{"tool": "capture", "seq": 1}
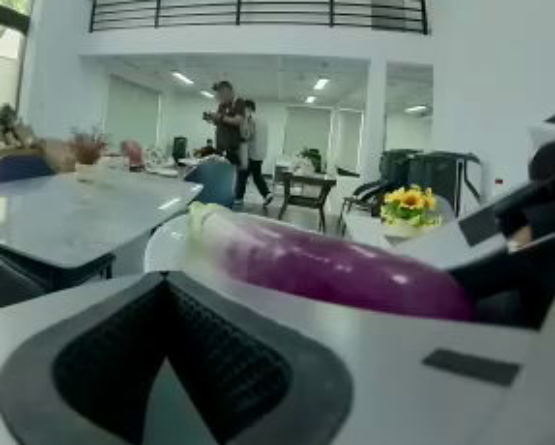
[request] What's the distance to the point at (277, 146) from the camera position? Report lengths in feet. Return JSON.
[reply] {"result_ft": 26.1}
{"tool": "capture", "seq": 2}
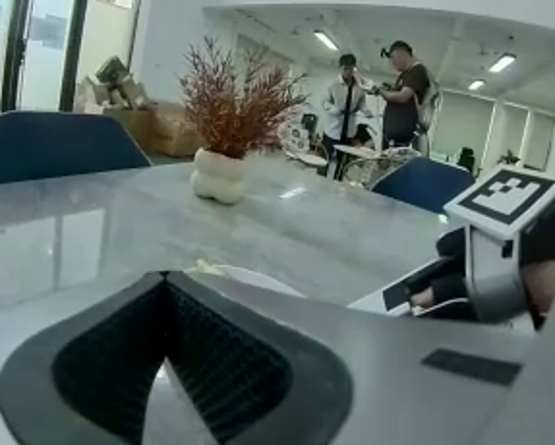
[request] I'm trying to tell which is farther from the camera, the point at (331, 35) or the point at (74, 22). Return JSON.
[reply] {"result": "point at (331, 35)"}
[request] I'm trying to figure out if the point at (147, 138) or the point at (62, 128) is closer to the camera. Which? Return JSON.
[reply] {"result": "point at (62, 128)"}
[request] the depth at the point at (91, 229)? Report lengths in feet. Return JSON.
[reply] {"result_ft": 1.0}
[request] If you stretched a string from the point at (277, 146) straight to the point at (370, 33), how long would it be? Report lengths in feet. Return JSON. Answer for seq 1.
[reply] {"result_ft": 14.0}
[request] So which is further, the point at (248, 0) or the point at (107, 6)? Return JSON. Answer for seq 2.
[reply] {"result": "point at (248, 0)"}
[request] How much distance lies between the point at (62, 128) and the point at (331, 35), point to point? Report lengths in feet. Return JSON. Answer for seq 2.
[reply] {"result_ft": 18.7}
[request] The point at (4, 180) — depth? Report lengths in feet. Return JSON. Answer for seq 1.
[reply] {"result_ft": 2.6}
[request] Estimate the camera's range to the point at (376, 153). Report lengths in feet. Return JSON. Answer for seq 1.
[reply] {"result_ft": 14.9}
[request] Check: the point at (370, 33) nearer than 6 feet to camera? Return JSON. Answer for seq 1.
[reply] {"result": false}
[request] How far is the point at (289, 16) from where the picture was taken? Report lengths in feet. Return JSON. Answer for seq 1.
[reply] {"result_ft": 13.2}
